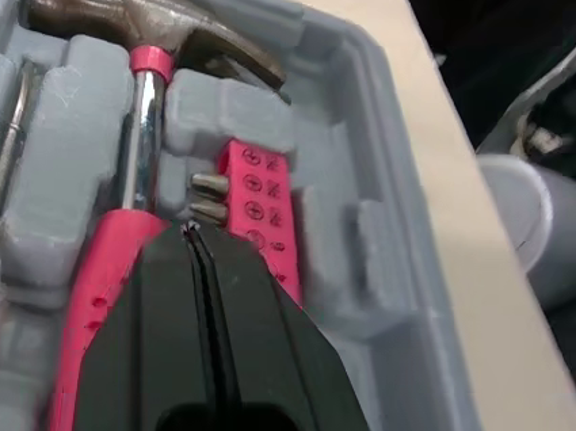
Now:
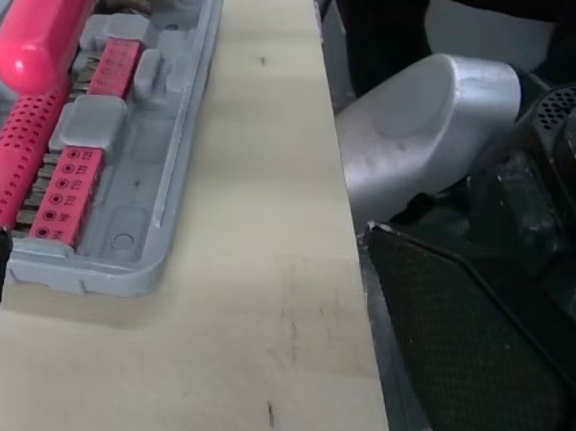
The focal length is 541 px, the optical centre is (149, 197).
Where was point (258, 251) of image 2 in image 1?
out of view
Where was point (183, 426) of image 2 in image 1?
out of view
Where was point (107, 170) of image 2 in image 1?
out of view
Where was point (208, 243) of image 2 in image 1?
out of view
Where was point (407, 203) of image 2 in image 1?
hidden
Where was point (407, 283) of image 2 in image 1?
on the gripper
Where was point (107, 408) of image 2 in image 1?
out of view
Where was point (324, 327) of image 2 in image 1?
out of view
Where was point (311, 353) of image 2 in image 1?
out of view
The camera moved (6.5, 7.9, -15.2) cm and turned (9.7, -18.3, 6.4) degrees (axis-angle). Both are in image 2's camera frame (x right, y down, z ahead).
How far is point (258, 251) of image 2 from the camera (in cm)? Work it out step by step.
In image 1: out of view, so can't triangulate
Depth by eye ~ 19.5 cm
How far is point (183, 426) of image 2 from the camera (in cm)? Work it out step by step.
In image 1: out of view, so can't triangulate
Depth by eye ~ 15.7 cm
